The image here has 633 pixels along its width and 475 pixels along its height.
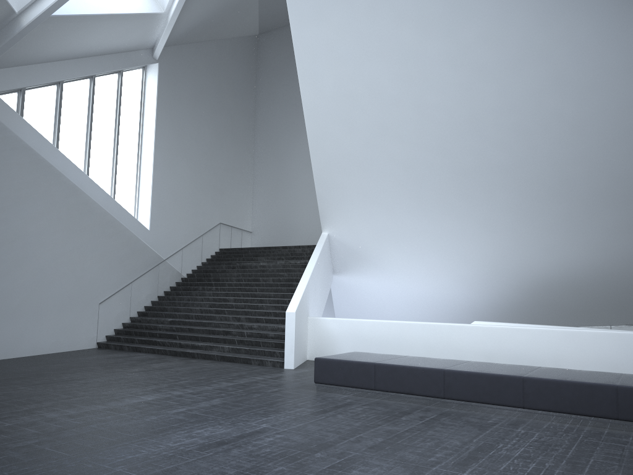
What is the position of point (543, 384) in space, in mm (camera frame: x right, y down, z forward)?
(3104, 2006, 7490)

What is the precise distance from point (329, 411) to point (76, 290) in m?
10.0

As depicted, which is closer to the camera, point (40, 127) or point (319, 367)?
point (319, 367)

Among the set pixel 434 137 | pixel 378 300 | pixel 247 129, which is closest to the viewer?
pixel 434 137

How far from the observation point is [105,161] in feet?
56.5

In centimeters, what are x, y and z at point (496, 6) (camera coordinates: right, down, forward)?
(323, -414, 983)

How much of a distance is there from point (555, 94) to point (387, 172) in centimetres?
497

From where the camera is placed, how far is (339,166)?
15375 mm

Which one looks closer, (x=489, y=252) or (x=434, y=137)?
(x=434, y=137)

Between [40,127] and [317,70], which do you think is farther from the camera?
[40,127]

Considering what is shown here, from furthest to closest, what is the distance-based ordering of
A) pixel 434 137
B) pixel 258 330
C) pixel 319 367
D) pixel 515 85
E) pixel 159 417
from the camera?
pixel 258 330 > pixel 434 137 > pixel 515 85 > pixel 319 367 > pixel 159 417

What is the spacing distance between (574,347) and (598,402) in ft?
12.7

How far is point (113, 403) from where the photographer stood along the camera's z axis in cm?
797

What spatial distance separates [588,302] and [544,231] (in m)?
2.53

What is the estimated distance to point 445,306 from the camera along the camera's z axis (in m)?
17.6

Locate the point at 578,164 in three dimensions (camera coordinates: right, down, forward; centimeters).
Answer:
(538, -149, 1126)

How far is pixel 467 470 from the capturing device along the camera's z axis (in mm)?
5218

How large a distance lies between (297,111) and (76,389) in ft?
62.8

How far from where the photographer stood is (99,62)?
52.8 feet

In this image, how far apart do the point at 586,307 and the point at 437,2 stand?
8669 mm

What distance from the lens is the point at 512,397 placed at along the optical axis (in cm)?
768

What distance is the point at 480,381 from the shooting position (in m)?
7.95

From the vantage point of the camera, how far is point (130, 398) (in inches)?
329
